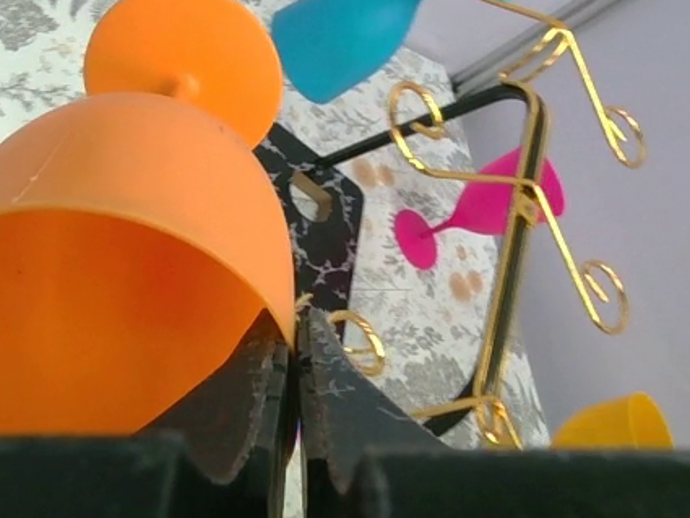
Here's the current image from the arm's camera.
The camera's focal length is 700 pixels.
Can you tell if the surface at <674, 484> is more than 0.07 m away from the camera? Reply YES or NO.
NO
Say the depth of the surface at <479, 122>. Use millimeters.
About 1073 mm
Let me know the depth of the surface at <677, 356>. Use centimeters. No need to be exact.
About 86 cm
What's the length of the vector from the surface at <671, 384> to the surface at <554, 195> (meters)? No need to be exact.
About 0.30 m
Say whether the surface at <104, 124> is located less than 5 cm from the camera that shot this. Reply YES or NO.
NO
